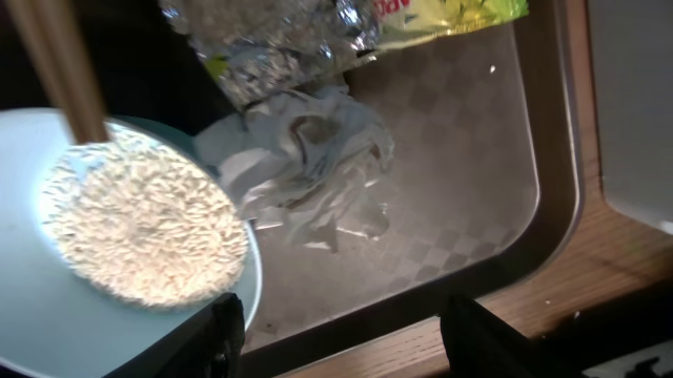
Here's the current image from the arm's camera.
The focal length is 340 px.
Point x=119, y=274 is 15 millimetres above the table.
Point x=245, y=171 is 48 millimetres above the table.
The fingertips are 84 millimetres off the table.
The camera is 158 millimetres above the table.
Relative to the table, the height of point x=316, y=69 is 21 millimetres.
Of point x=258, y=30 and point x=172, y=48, point x=172, y=48 is lower.
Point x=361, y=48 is 18 millimetres above the table.
